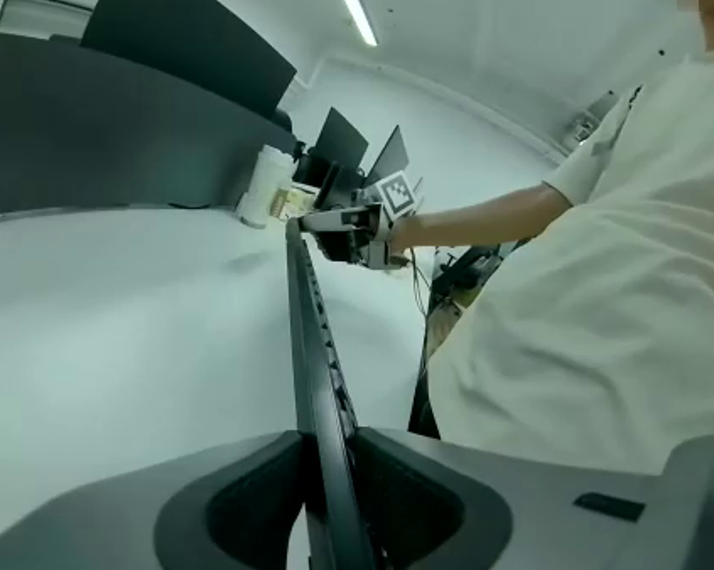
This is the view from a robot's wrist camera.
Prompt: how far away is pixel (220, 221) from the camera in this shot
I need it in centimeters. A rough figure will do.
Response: Around 53 centimeters.

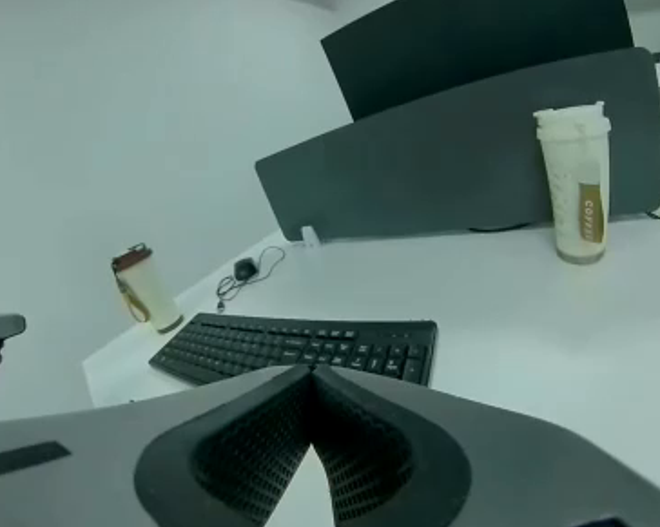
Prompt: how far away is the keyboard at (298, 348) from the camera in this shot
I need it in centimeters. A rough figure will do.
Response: Around 33 centimeters.

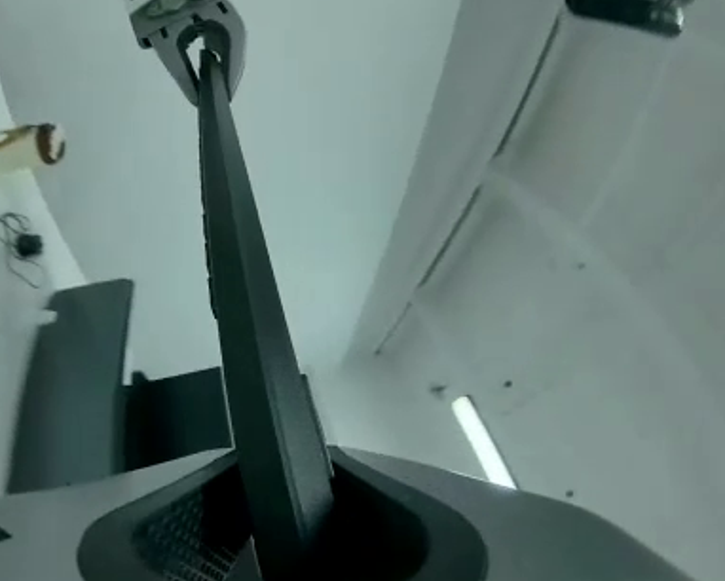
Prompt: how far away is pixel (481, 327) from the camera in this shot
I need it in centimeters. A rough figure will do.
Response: Around 282 centimeters.

